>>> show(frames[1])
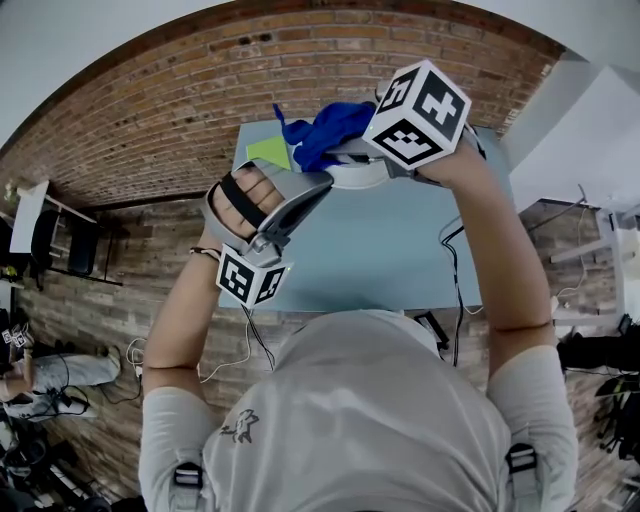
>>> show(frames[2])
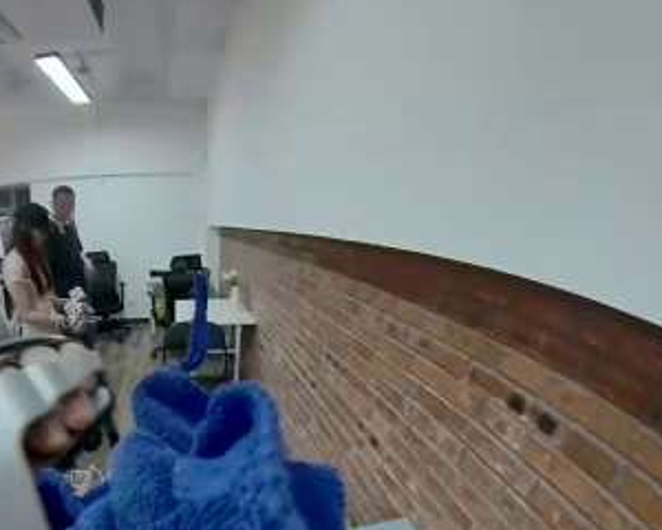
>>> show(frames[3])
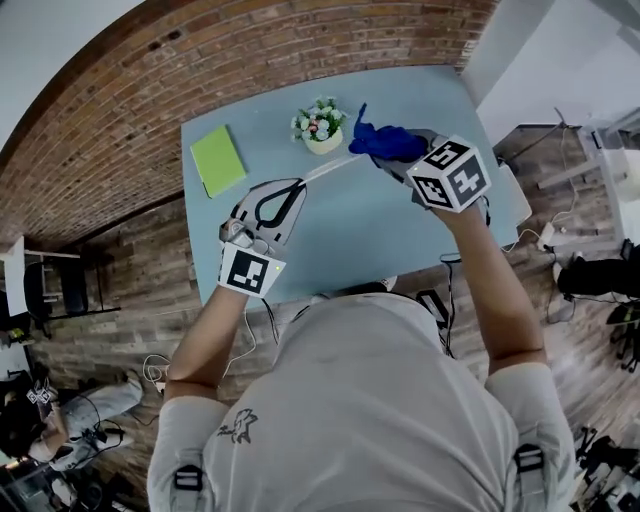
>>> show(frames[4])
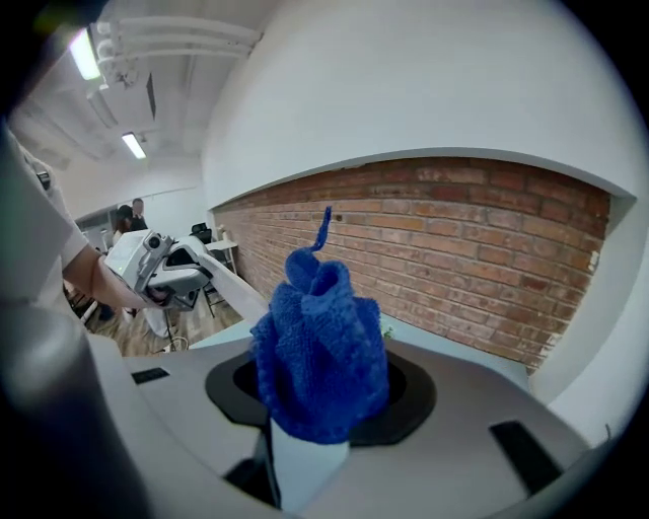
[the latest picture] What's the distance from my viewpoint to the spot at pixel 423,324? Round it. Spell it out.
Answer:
fifty-six centimetres
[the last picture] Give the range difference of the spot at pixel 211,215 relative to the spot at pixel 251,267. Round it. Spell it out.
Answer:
one hundred thirty-four centimetres
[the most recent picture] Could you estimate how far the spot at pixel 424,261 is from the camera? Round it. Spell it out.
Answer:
fifty-one centimetres
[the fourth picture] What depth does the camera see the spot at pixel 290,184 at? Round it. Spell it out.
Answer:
ninety-three centimetres
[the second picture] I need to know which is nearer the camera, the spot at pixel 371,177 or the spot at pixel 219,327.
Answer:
the spot at pixel 371,177
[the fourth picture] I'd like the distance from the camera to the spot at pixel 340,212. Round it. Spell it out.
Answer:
seventy-three centimetres
